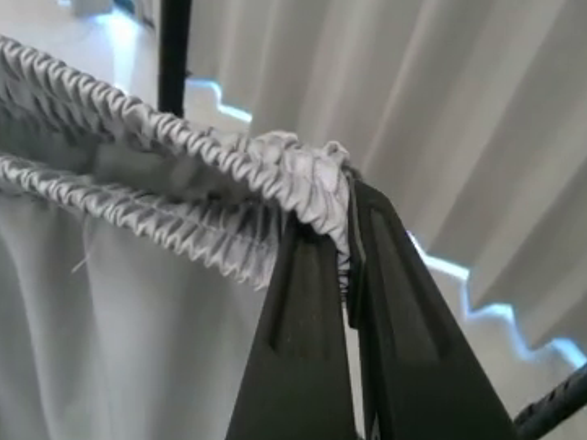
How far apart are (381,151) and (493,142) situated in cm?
30.4

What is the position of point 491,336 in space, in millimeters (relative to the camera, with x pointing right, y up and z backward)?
(518, -306, -1385)

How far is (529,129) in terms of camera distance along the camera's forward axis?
1.16 meters

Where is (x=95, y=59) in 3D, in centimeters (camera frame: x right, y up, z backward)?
(-69.7, 56.5, -183.8)

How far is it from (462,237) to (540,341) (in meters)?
0.32

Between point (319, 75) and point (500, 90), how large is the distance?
528 millimetres

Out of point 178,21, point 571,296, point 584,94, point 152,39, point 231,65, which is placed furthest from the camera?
point 152,39

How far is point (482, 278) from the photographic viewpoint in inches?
54.49

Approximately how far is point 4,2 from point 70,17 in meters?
0.25

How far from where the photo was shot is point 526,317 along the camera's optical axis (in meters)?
1.36

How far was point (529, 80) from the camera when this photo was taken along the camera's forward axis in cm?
110.6

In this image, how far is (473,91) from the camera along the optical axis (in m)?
1.21

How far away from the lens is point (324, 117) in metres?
1.55

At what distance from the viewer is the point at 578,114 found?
42.08 inches

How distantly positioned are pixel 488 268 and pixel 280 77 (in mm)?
801

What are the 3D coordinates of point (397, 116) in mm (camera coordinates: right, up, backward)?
(263, 265, -1343)

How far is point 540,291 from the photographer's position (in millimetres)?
1306

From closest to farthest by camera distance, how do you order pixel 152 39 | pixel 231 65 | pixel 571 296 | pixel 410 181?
pixel 571 296 < pixel 410 181 < pixel 231 65 < pixel 152 39

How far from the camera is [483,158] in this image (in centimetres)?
125.6

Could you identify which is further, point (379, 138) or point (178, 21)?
point (379, 138)

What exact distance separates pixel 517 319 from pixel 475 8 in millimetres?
789

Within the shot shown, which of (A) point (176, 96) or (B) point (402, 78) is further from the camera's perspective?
(B) point (402, 78)
